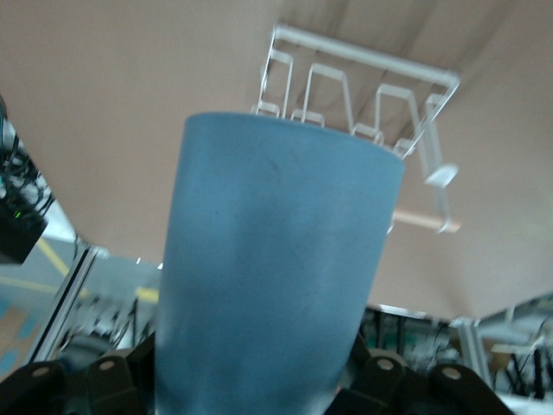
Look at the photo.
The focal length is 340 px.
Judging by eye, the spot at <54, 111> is 21 in from the camera.
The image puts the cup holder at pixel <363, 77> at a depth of 16 in.
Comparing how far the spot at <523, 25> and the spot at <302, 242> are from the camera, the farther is the spot at <523, 25>.
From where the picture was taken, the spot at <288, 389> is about 4 in away.
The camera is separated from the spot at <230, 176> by 4 in.
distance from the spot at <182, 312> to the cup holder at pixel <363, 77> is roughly 15 in
